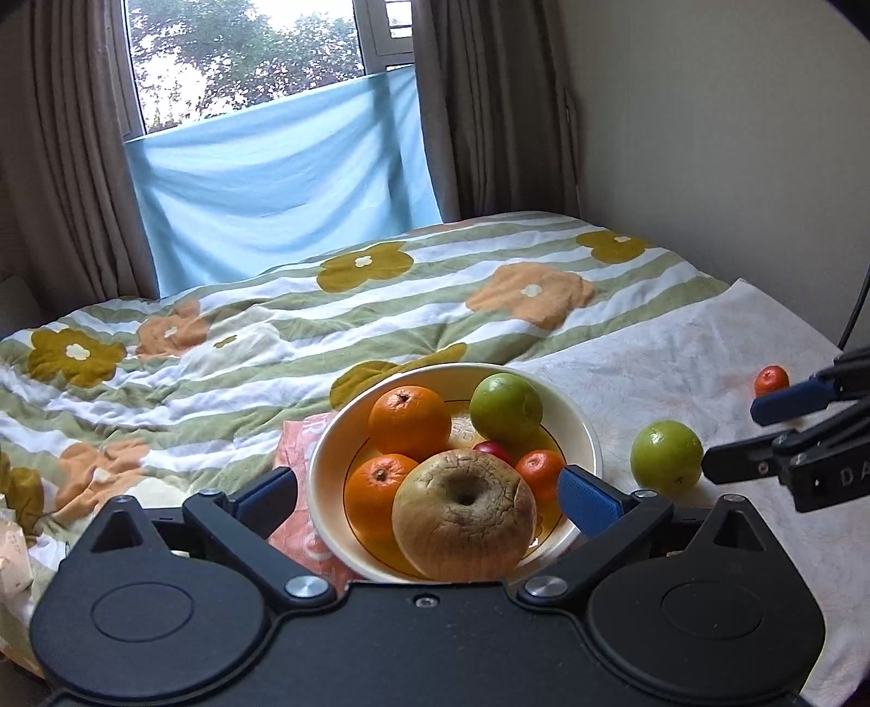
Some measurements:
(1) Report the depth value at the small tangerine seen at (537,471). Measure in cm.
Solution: 24.5 centimetres
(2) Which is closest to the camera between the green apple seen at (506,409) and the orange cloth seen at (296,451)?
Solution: The green apple
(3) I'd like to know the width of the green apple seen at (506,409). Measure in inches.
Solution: 2.1 inches
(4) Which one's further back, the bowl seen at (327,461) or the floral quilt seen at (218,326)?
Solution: The floral quilt
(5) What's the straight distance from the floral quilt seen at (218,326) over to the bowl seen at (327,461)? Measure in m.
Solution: 0.832 metres
